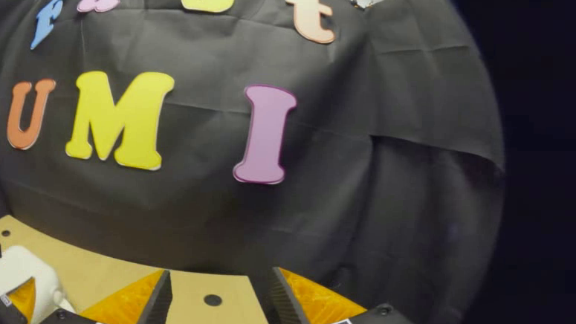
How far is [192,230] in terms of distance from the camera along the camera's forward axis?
69.3 cm

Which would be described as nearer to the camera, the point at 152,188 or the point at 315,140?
the point at 152,188

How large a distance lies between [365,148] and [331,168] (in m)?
0.197

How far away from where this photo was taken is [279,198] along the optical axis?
0.797 meters

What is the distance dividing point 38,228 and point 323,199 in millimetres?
1091

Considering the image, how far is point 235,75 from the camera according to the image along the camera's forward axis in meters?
0.704

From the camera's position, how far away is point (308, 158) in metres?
0.833

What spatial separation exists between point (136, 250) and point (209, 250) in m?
0.250

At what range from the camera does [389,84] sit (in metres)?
0.945

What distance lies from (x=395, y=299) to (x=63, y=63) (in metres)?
1.600

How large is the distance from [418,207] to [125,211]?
1.023 meters

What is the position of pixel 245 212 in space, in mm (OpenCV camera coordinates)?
(-131, 182, 754)

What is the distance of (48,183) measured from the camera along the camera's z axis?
50.2 cm

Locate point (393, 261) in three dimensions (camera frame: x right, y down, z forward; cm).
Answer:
(45.1, 41.0, 83.7)

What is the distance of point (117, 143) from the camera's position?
593 millimetres

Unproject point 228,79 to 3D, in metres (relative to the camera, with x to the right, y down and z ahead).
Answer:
(-0.163, -0.291, 0.695)

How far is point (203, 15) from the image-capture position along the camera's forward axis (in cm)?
65.5

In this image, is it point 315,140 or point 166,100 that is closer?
point 166,100

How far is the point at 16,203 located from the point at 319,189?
3.803 ft

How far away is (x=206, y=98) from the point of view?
66.9cm
